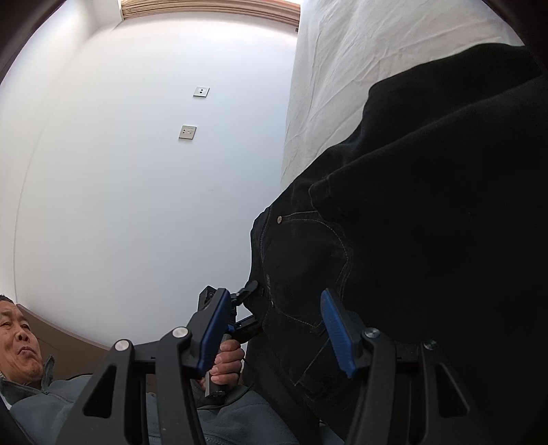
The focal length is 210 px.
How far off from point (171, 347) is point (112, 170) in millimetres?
1381

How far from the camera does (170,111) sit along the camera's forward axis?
104.9cm

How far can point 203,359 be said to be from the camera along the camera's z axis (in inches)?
2.60

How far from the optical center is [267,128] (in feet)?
3.873

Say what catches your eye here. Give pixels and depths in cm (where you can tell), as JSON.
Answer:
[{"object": "person", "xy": [21, 346]}, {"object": "white bed sheet", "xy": [360, 68], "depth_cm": 14.4}, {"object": "pants", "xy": [411, 223], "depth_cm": 9.6}, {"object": "white wall", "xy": [137, 188], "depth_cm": 101.2}]

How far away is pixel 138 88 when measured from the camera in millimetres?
967

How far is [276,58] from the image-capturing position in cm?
122.3

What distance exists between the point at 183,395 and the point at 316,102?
1.031 ft

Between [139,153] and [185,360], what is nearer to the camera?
[185,360]

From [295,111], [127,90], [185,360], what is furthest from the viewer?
[127,90]

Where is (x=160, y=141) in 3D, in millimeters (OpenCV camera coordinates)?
(-701, -581, 1039)

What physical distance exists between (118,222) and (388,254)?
1318 millimetres

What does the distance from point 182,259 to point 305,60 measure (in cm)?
107.5

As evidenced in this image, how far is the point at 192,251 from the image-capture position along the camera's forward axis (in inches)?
43.13

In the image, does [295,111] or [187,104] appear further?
[187,104]

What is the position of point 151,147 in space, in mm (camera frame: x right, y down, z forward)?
(-752, -545, 1025)

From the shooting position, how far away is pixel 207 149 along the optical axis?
3.630 feet

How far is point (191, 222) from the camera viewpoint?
3.586 feet
